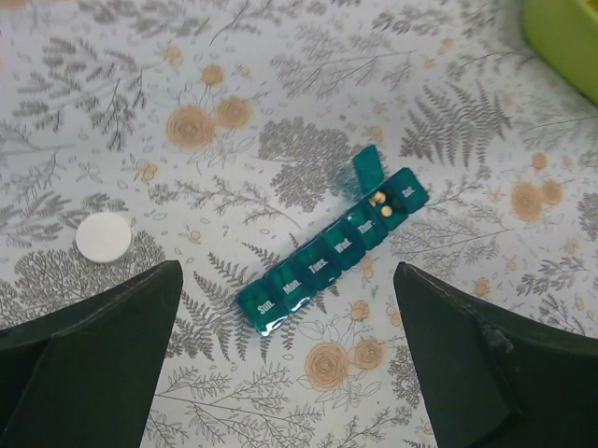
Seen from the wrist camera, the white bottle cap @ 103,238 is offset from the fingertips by 141 mm left.
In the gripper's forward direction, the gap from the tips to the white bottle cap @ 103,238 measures 86 mm.
